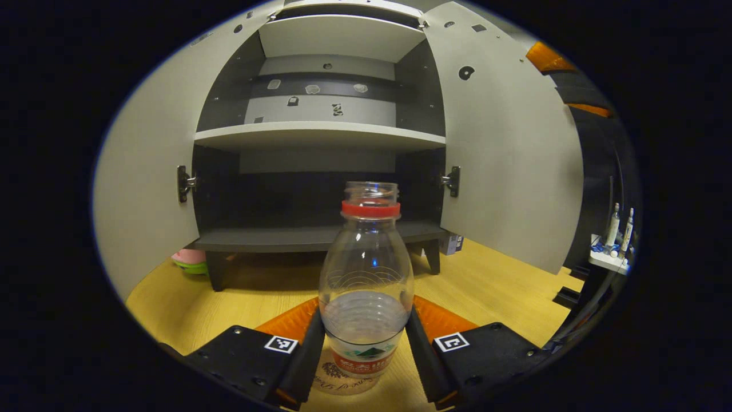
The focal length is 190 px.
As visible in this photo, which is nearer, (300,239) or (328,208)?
(300,239)

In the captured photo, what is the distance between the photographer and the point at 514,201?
191mm

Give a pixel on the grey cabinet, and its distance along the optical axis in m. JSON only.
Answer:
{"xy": [319, 136], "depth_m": 0.297}

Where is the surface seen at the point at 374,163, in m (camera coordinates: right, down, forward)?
(0.029, -0.159, 0.560)

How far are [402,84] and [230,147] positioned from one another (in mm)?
549

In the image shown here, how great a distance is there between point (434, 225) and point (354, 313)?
0.32 meters

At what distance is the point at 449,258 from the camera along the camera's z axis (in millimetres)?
506

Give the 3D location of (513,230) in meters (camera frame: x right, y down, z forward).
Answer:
(0.210, 0.035, 0.194)

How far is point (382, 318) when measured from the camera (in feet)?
0.29

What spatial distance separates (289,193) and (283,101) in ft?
1.09

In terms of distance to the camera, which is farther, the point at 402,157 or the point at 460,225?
the point at 402,157

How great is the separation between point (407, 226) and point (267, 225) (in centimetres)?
31.4

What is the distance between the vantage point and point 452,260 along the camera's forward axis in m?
0.49

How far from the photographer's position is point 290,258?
0.48 m

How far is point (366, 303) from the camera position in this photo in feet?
0.29

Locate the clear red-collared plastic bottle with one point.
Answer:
(366, 274)

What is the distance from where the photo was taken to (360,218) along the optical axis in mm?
90

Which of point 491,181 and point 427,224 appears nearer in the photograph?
point 491,181

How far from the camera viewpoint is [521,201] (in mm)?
180
